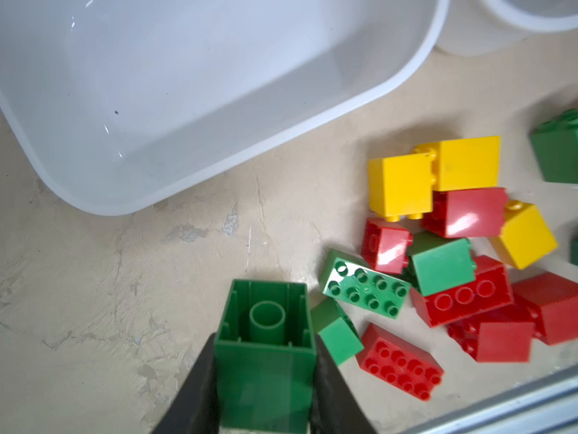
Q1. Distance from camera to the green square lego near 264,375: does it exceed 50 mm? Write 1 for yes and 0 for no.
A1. 1

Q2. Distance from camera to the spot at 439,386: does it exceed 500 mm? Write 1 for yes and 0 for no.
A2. 0

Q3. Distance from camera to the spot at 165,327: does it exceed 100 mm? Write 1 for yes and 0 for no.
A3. 1

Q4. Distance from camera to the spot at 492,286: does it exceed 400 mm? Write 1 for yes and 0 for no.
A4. 0

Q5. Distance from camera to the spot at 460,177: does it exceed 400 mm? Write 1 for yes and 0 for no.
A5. 0

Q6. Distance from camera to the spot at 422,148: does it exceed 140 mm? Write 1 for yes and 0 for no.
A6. 1

